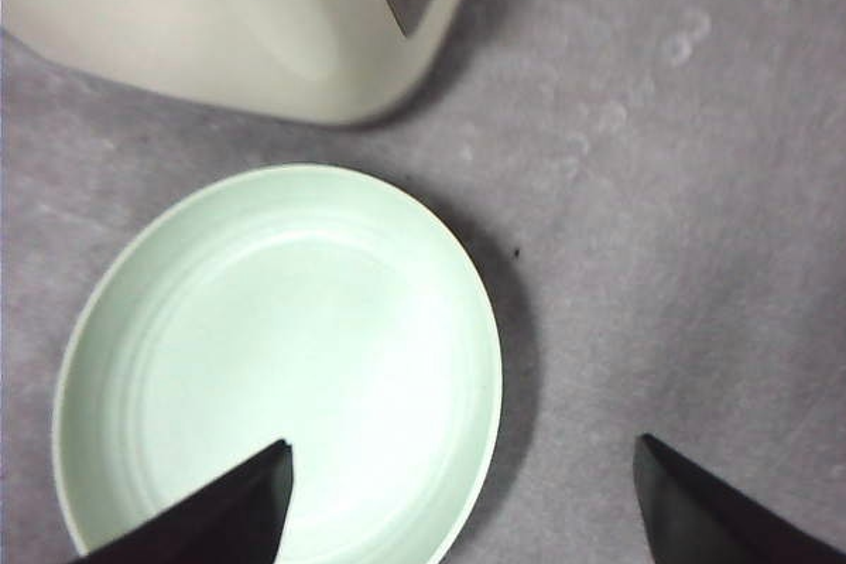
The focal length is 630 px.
(1) Which way should I jog the tool to line it up with the plate located at (300, 306), left or right? Tell me briefly.
Solution: That's left.
(2) What forward distance along the gripper's axis separates the fingertips from the plate located at (300, 306)? Tell me briefly.
Solution: 17.2 cm.
